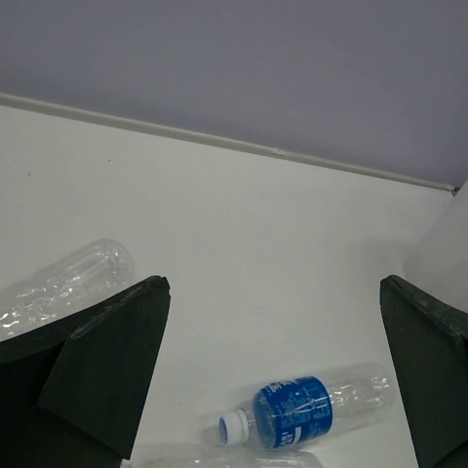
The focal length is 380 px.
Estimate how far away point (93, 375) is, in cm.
9.1
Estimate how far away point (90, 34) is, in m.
0.56
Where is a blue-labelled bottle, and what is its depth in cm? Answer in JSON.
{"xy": [341, 400], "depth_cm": 47.5}
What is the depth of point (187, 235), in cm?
54.9
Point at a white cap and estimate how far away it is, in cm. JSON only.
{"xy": [233, 423], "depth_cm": 37.7}
